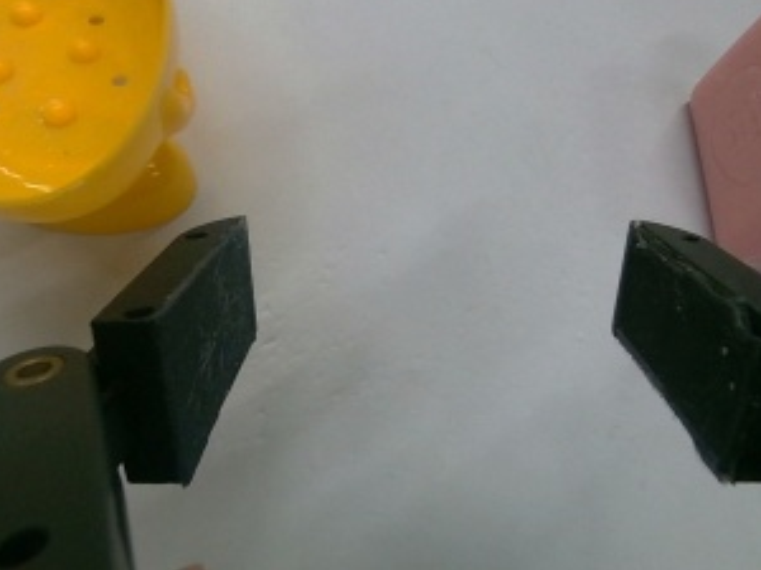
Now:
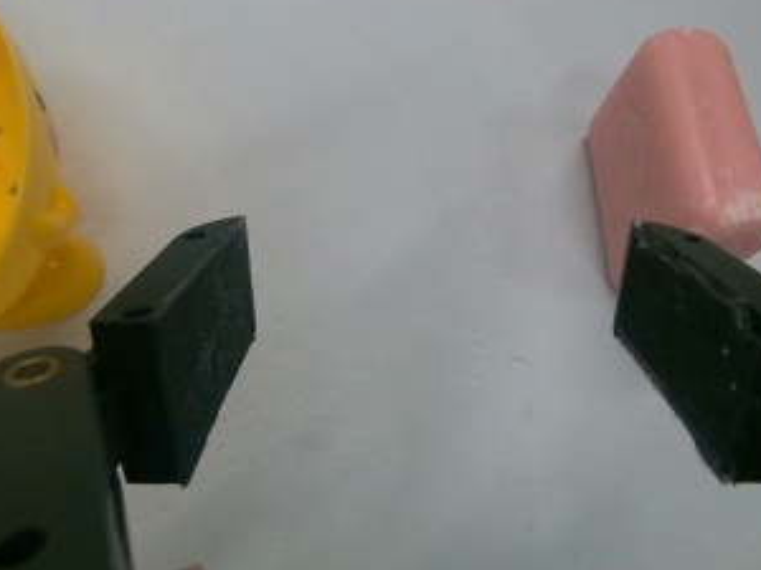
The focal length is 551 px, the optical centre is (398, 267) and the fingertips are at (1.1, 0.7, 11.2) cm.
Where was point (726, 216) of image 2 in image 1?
out of view
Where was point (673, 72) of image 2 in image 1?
out of view
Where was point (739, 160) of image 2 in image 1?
out of view
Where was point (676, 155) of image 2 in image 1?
out of view
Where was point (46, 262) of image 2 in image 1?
[149, 166]
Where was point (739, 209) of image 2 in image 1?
out of view
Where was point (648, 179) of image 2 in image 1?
out of view
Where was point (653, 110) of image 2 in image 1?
out of view
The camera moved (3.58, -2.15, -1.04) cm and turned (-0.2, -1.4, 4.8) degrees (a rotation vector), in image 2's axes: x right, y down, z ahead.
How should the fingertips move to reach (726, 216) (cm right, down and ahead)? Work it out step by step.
In image 1: out of view, so can't triangulate
Estimated depth ≈ 14.3 cm
Right of the camera = (x − centre x) × depth / focal length = (726 − 398) × 14.3 / 551 = 8.5 cm
Down from the camera = (y − centre y) × depth / focal length = (216 − 267) × 14.3 / 551 = -1.3 cm
From the fingertips = (right, down, depth) − fingertips = (8.5, -1.3, 14.3) − (1.1, 0.7, 11.2) = (7.4, -2.0, 3.1) cm
Between the fingers? no
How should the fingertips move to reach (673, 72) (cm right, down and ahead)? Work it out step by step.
In image 1: out of view, so can't triangulate
Estimated depth ≈ 16.6 cm
Right of the camera ≈ 8.4 cm
Down from the camera ≈ -6.0 cm
From the fingertips = (right, down, depth) − fingertips = (8.4, -6.0, 16.6) − (1.1, 0.7, 11.2) = (7.3, -6.7, 5.4) cm
Between the fingers? no
